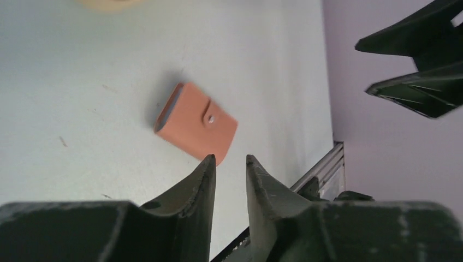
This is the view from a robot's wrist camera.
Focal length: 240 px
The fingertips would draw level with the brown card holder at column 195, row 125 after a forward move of 4 inches.
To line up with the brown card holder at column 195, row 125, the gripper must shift left.
